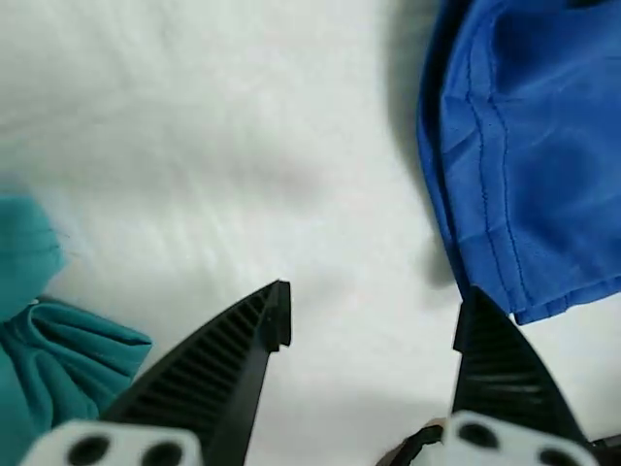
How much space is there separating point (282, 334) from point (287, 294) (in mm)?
11

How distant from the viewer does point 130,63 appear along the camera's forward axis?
126mm

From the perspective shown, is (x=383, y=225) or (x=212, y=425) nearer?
(x=212, y=425)

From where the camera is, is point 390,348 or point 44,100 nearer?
point 44,100

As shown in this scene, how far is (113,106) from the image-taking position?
132 mm

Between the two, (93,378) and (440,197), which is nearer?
(440,197)

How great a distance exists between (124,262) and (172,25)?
3.34 inches

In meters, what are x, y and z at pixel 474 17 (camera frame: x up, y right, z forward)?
(0.056, 0.042, 0.113)

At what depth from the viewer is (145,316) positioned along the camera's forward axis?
0.581 ft

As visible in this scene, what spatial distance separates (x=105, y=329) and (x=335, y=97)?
127mm

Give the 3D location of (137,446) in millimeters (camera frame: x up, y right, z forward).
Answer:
(-34, -28, 71)

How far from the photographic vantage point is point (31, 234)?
0.446 ft

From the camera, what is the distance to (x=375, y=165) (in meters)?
0.151

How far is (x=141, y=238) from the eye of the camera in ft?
0.516

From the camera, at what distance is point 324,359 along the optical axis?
0.202 m

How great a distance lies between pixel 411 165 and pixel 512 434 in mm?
97

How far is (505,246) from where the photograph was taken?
0.159 m

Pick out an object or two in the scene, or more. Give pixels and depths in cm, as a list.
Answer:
- teal shirt (49, 350): 16.5 cm
